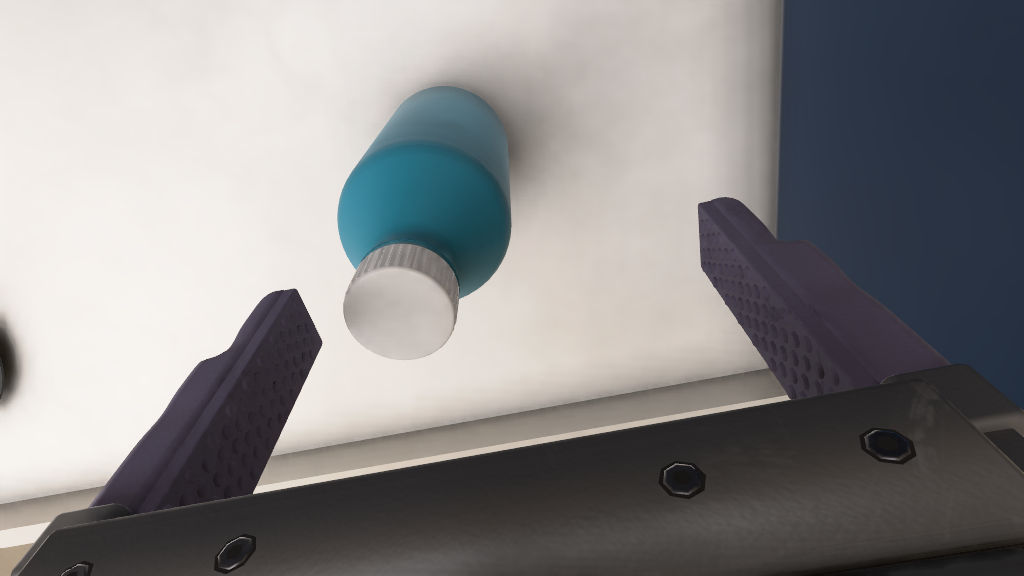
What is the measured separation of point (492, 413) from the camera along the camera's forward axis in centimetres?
42.6

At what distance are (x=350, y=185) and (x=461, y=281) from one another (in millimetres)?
55

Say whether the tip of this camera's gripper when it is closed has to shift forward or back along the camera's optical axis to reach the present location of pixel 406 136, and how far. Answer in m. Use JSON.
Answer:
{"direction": "forward", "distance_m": 0.057}

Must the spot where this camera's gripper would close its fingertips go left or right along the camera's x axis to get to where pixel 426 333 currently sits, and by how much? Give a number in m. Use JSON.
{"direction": "left", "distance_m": 0.022}

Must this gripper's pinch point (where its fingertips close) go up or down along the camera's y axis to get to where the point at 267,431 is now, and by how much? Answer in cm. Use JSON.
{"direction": "down", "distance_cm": 3.6}

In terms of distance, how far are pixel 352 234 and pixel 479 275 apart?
1.96 inches

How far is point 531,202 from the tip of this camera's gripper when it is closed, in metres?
0.192

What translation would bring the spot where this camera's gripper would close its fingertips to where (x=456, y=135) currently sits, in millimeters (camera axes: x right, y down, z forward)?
(-18, -58, 66)

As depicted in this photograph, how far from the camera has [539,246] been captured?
35.3 cm

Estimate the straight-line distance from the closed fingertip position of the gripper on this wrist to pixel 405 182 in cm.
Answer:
6.2

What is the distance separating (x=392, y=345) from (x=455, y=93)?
165 millimetres

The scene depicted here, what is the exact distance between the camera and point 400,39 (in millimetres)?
289

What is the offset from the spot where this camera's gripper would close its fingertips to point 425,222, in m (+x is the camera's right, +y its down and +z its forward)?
(-0.026, -0.019, 0.034)

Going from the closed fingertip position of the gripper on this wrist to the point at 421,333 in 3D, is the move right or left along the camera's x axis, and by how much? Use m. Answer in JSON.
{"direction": "left", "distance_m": 0.024}

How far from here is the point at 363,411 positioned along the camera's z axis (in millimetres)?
422

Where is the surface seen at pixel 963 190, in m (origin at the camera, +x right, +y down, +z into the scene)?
(0.144, -0.031, 0.174)

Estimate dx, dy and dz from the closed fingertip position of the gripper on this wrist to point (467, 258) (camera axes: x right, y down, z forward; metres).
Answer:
(-0.012, -0.008, 0.045)

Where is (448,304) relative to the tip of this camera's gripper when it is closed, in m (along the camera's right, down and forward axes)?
(-0.015, 0.008, 0.009)

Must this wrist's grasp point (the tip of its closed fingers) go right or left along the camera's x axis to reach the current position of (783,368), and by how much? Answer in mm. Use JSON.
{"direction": "right", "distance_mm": 56}

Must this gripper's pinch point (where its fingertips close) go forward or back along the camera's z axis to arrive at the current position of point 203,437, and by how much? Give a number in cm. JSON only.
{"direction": "back", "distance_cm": 4.8}
